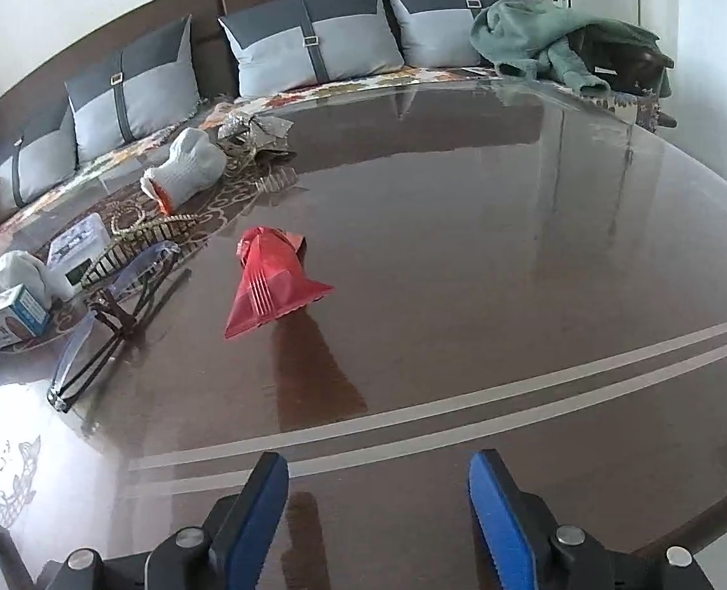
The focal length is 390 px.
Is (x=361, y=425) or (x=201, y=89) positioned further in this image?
(x=201, y=89)

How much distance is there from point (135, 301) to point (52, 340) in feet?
0.271

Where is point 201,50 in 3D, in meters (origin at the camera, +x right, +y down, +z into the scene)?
(-0.611, -0.968, 1.198)

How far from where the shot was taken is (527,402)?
5.32 inches

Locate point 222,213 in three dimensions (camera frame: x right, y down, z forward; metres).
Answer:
(-0.116, -0.071, 0.306)

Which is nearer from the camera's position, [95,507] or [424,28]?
[95,507]

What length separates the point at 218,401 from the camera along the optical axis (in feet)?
0.518

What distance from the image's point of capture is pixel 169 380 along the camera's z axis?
0.173 metres

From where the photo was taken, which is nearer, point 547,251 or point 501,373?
point 501,373

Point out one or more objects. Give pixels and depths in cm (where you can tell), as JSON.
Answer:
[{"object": "green cloth", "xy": [553, 39]}, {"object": "red packet", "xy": [274, 287], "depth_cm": 14.6}]

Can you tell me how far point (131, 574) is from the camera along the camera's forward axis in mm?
58

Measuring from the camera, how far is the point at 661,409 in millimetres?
120

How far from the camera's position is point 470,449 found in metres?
0.125

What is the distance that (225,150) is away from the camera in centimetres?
35.3

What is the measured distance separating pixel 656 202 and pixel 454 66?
3.985ft

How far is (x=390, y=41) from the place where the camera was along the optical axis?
116.9 cm

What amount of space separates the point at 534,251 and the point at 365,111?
1.249ft

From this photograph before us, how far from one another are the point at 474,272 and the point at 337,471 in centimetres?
12.2
